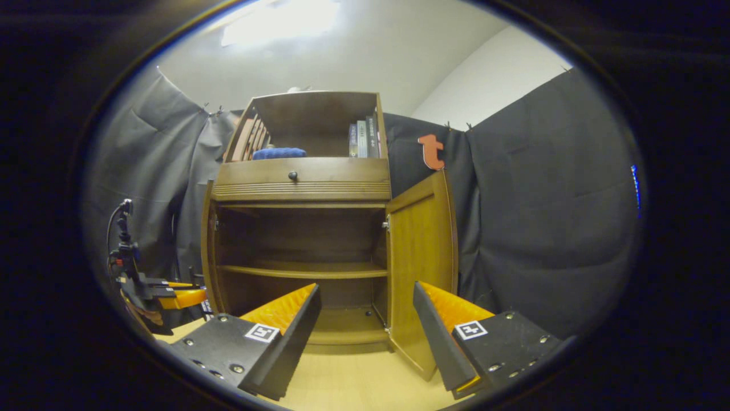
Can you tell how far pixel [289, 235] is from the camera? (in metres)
0.806

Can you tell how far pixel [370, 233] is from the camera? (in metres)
0.887

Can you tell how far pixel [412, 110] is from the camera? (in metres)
2.394

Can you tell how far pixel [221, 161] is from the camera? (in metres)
0.742

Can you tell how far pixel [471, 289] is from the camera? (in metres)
0.931

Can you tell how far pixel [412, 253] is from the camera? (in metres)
0.359

